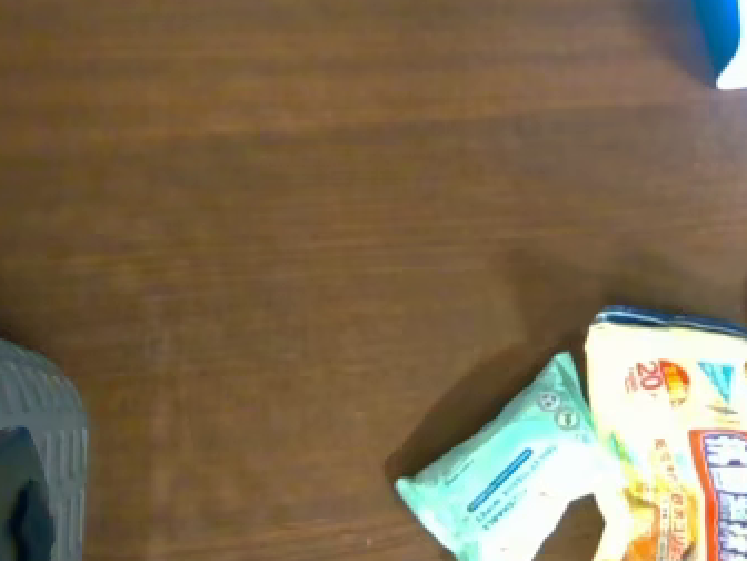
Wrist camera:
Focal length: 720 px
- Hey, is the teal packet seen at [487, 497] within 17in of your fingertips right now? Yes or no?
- Yes
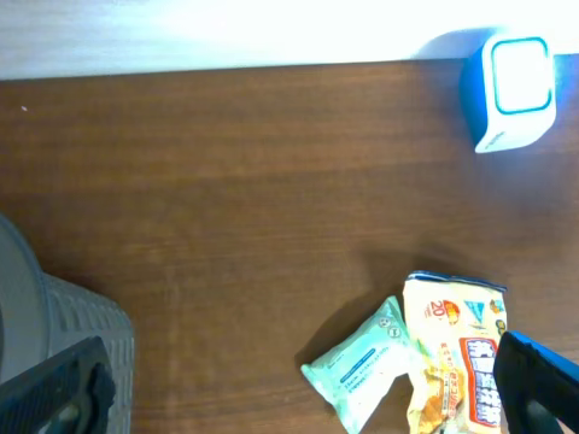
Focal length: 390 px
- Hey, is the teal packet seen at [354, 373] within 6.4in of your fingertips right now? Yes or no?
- No
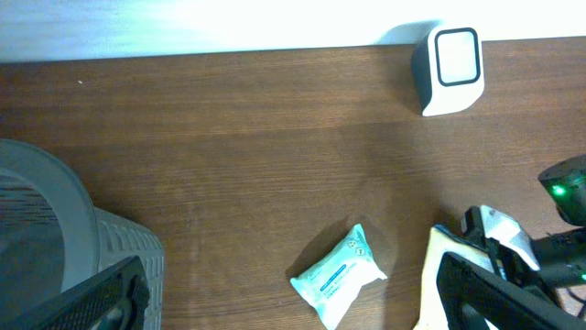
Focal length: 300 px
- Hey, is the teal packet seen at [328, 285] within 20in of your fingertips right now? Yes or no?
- Yes
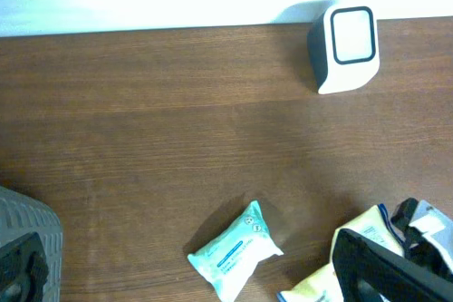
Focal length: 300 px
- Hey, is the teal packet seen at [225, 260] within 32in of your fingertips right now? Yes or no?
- Yes
